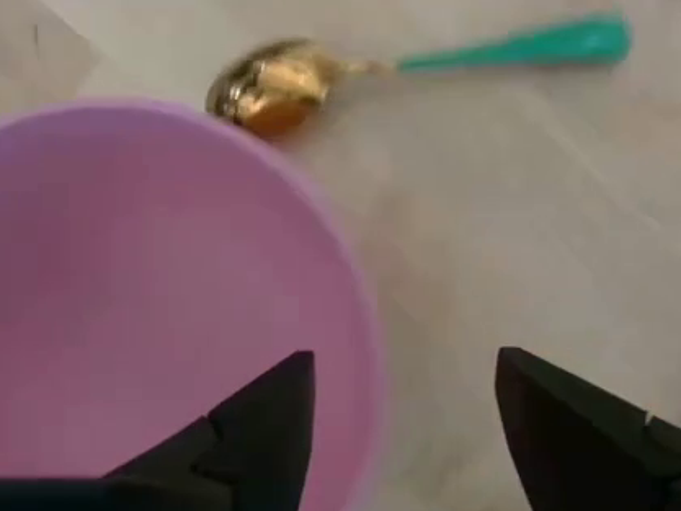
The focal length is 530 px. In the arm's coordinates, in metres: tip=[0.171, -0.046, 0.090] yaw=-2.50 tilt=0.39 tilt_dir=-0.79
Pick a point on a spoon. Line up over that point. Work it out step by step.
Spoon: at (270, 90)
Spot straight below the gripper: (393, 331)
Error right in the image ~ -0.046 m
Error up in the image ~ 0.089 m
Image right, in the arm's axes = (cos(yaw), sin(yaw)) = (cos(-2.50), sin(-2.50)) = (-0.801, -0.598)
Image up, in the arm's axes = (-sin(yaw), cos(yaw)) = (0.598, -0.801)
Move = error right * image right + error up * image up = -0.046 * (-0.801, -0.598) + 0.089 * (0.598, -0.801) = (0.090, -0.044) m
Target = tip + move = (0.171, -0.046) + (0.090, -0.044) = (0.261, -0.090) m
Length of the move = sqrt(0.090**2 + (-0.044)**2) = 0.100 m
Lined up before moving (within 0.02 m)? 0.100 >= 0.02, so no
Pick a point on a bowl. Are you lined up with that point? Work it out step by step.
Bowl: at (102, 265)
Spot straight below the gripper: (393, 331)
Error right in the image ~ -0.100 m
Error up in the image ~ 0.023 m
Image right, in the arm's axes = (cos(yaw), sin(yaw)) = (cos(-2.50), sin(-2.50)) = (-0.801, -0.598)
Image up, in the arm's axes = (-sin(yaw), cos(yaw)) = (0.598, -0.801)
Move = error right * image right + error up * image up = -0.100 * (-0.801, -0.598) + 0.023 * (0.598, -0.801) = (0.094, 0.041) m
Target = tip + move = (0.171, -0.046) + (0.094, 0.041) = (0.265, -0.005) m
Length of the move = sqrt(0.094**2 + 0.041**2) = 0.103 m
Lined up (within 0.02 m)? 0.103 >= 0.02, so no
